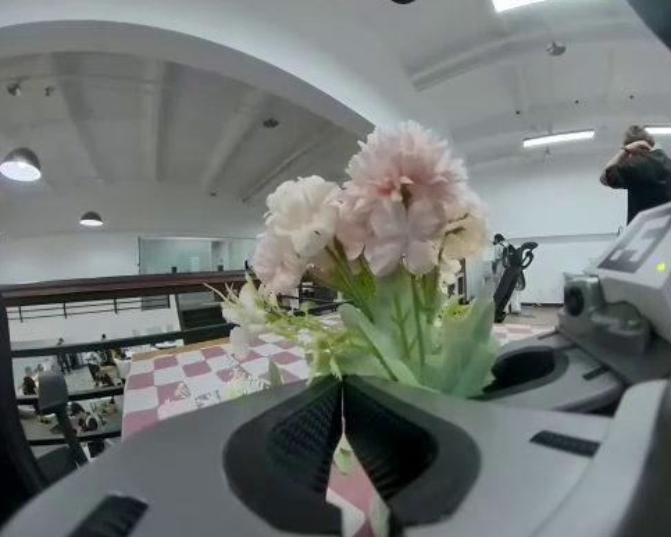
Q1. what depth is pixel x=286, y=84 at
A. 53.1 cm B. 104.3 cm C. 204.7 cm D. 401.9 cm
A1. B.

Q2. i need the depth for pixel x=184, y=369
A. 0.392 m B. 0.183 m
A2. A.

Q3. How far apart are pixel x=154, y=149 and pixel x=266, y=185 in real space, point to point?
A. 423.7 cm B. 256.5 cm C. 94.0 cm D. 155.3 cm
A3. B.

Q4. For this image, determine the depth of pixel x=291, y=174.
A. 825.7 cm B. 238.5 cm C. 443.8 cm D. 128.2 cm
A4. C.

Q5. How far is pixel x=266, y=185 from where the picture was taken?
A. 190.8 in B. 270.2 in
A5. A.

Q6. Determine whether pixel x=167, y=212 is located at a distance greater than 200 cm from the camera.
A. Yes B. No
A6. A.

